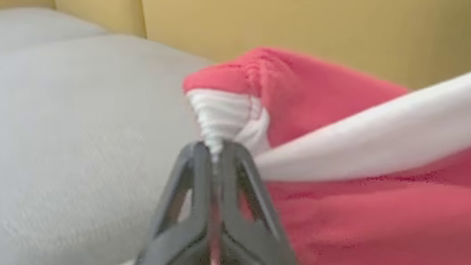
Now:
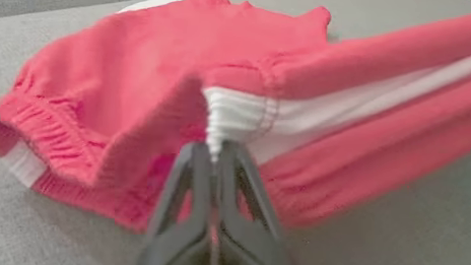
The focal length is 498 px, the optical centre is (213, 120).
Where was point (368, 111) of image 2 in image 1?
moved
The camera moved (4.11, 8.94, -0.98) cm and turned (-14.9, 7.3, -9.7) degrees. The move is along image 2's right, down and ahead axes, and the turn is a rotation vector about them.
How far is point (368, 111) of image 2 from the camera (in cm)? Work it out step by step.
Same point in image 1: it moved, so can't triangulate
Depth by eye ≈ 12.8 cm
